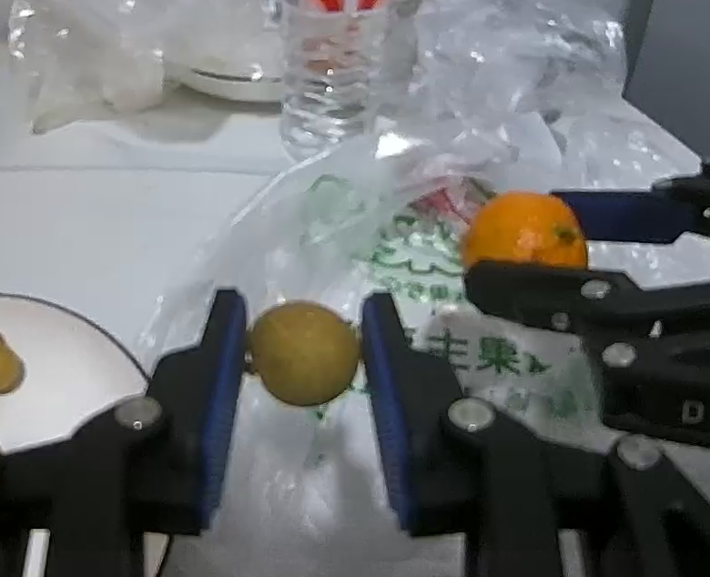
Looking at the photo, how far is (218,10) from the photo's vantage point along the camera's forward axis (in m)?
0.299

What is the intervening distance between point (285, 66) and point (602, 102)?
20.7 centimetres

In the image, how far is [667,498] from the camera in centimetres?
6.5

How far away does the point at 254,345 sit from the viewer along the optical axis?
122mm

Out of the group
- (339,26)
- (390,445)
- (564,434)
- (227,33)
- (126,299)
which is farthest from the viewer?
(227,33)

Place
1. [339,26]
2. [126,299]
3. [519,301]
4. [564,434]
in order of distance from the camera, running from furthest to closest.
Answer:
[339,26] → [126,299] → [564,434] → [519,301]

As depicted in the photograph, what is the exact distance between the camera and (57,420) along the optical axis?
0.206 metres

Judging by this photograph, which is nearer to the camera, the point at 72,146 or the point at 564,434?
the point at 564,434

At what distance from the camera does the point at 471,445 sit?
0.261 feet

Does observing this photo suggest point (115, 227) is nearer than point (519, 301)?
No

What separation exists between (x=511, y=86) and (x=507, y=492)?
27.8 centimetres

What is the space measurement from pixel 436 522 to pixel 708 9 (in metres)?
0.668

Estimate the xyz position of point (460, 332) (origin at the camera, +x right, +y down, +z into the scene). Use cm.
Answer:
(5.3, 2.3, 27.7)

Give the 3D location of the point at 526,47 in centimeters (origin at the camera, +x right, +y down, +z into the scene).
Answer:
(10.3, -13.4, 29.0)

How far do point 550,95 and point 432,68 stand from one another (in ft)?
0.262

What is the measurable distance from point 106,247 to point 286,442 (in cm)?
15.6

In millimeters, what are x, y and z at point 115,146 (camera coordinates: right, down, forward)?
(-169, -96, 357)

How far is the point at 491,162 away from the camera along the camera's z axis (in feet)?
0.924

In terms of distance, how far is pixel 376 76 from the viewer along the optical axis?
32.9cm

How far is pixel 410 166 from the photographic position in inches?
11.22

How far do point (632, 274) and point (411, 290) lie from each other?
120 mm

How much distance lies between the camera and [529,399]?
0.251 metres
